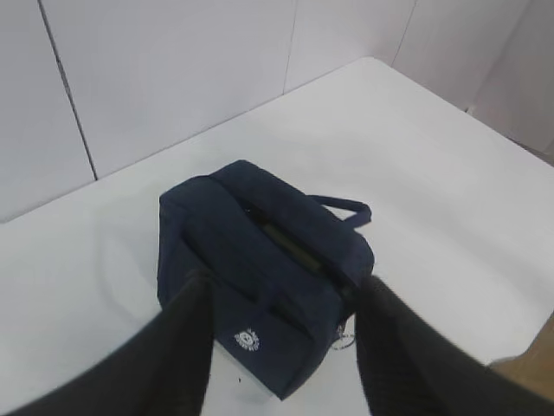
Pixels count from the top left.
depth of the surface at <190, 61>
63.6 centimeters
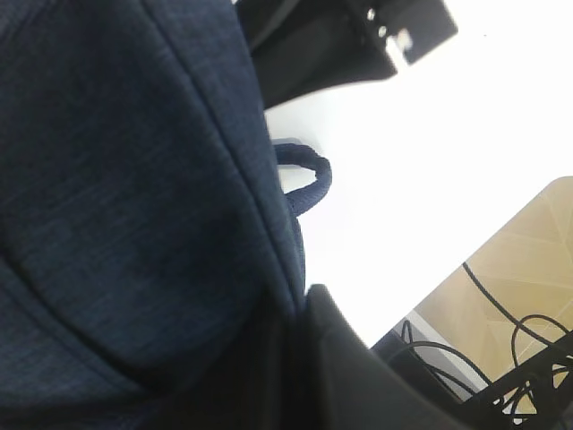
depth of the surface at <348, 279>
34.4 centimeters
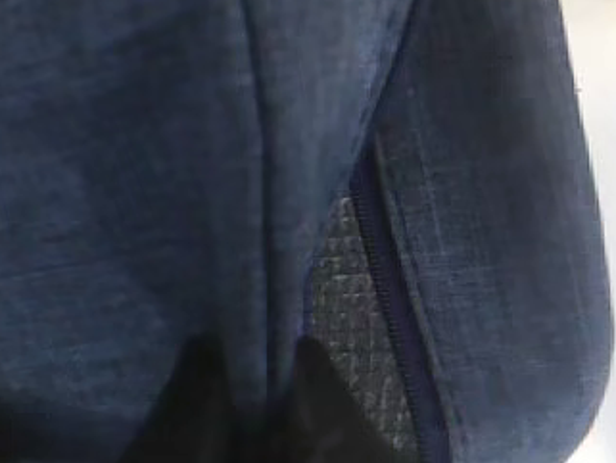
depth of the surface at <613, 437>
34.0 centimeters
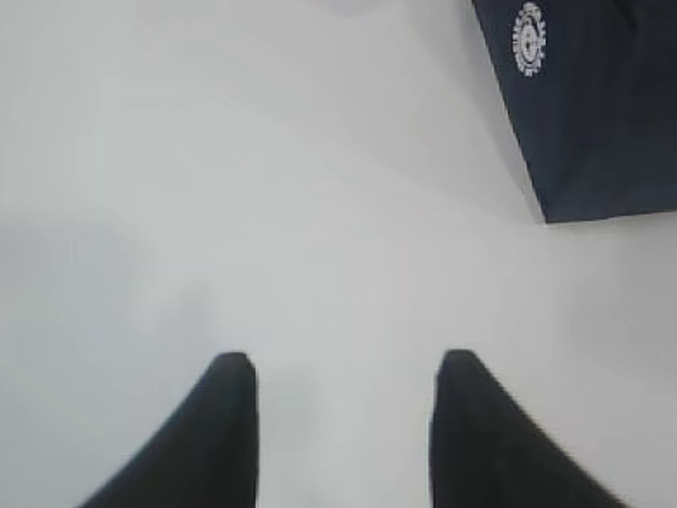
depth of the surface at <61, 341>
40.4 centimeters
